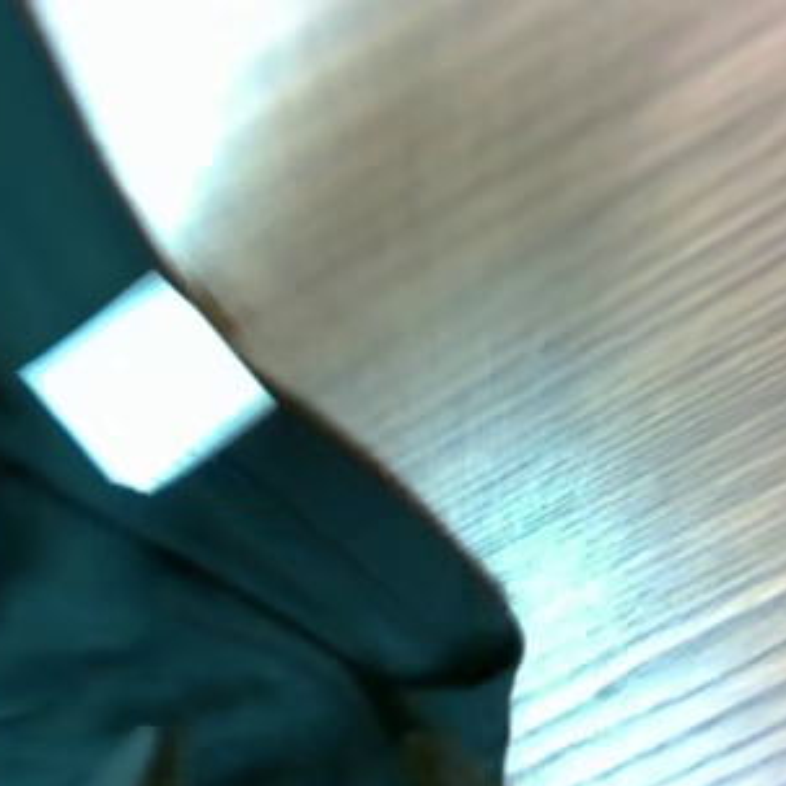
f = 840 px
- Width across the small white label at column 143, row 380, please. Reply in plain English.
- The width of the small white label at column 143, row 380 is 0.033 meters.
